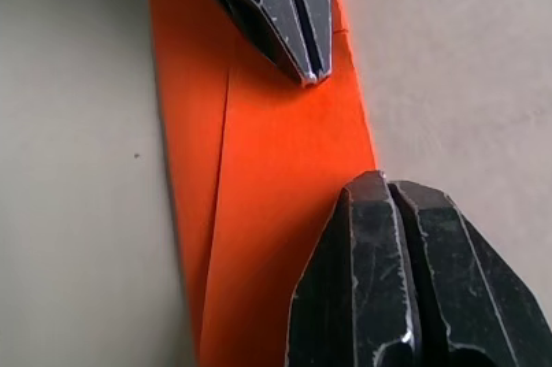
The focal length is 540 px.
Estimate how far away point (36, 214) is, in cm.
10.5
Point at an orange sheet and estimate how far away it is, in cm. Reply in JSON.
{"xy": [263, 149], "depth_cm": 11.1}
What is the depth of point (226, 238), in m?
0.10
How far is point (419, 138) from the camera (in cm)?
11.0
